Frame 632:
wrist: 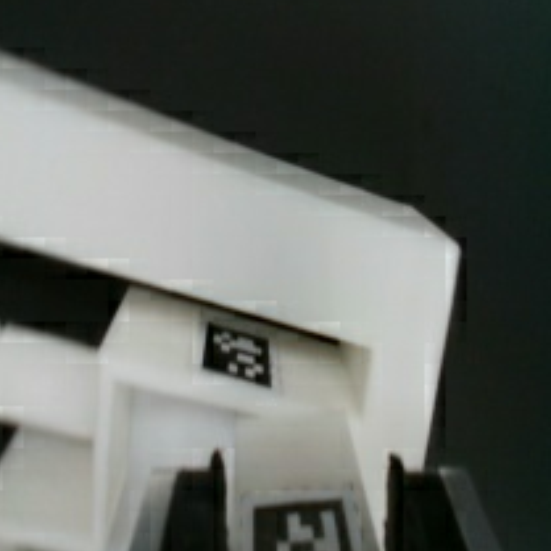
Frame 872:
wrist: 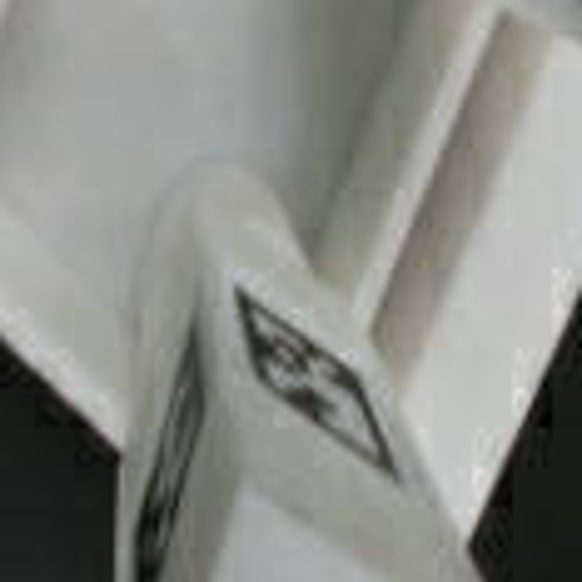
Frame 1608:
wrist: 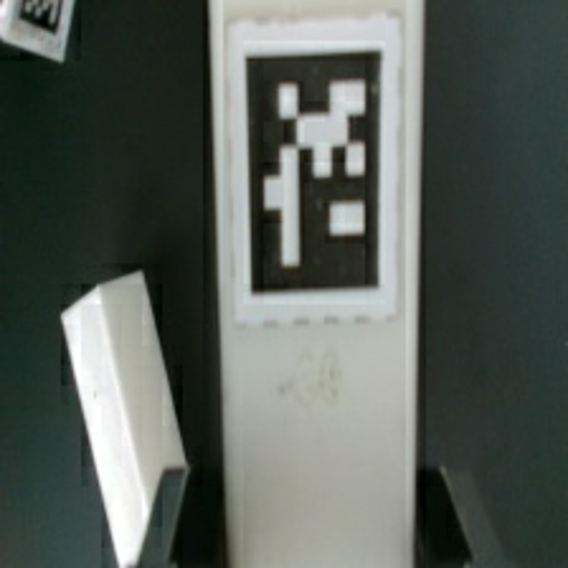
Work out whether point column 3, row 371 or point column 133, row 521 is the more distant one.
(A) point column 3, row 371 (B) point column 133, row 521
(A)
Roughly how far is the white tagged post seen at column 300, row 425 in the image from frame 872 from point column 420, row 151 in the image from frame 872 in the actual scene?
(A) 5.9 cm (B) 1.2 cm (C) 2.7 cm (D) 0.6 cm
(A)
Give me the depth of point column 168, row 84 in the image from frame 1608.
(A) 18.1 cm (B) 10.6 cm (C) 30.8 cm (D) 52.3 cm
(A)
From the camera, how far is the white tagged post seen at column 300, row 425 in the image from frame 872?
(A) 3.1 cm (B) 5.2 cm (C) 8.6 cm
(C)
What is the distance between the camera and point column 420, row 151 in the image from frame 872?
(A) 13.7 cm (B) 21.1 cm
(A)
